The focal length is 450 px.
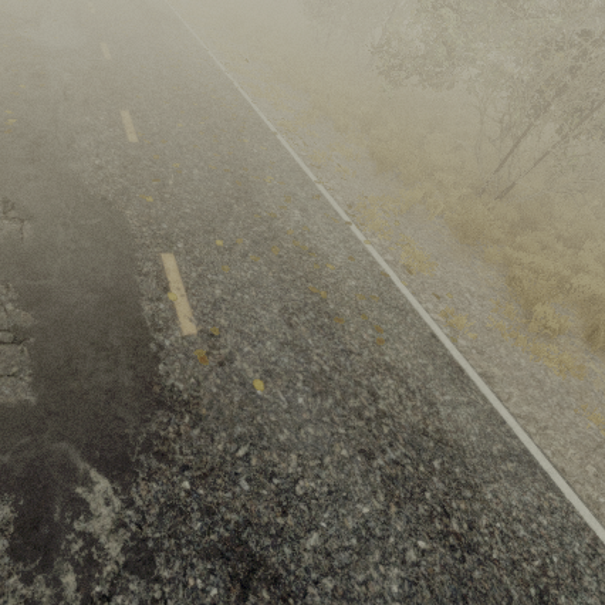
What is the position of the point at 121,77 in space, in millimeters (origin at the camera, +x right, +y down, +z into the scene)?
(-4506, -5606, 10505)

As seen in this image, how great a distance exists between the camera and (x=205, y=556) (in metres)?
3.56

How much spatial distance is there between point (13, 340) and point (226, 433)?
239cm

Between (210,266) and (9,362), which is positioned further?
(210,266)

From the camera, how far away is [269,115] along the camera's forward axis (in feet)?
39.5

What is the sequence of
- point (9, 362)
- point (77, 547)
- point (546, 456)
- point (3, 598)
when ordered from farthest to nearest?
1. point (546, 456)
2. point (9, 362)
3. point (77, 547)
4. point (3, 598)

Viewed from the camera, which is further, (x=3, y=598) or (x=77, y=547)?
(x=77, y=547)

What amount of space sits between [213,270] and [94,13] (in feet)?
45.3

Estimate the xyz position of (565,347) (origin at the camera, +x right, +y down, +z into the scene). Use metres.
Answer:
(4.10, 0.68, 7.87)

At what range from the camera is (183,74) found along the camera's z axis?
39.6ft

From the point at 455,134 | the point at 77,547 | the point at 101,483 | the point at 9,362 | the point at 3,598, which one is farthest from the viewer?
the point at 455,134

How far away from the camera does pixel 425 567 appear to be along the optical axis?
414cm

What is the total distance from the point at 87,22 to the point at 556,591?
17.1 meters

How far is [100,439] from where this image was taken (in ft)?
12.9

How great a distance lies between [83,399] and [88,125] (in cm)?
629

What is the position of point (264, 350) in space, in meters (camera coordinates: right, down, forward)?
(-0.46, 0.55, 5.35)

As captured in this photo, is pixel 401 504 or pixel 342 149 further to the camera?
pixel 342 149

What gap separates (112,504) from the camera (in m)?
3.59

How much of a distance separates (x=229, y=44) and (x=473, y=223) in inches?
512

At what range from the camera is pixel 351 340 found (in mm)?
6010

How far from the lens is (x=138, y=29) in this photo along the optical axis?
1426 cm

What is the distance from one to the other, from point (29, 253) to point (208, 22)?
17721 millimetres

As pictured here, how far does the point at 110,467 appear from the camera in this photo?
378 cm
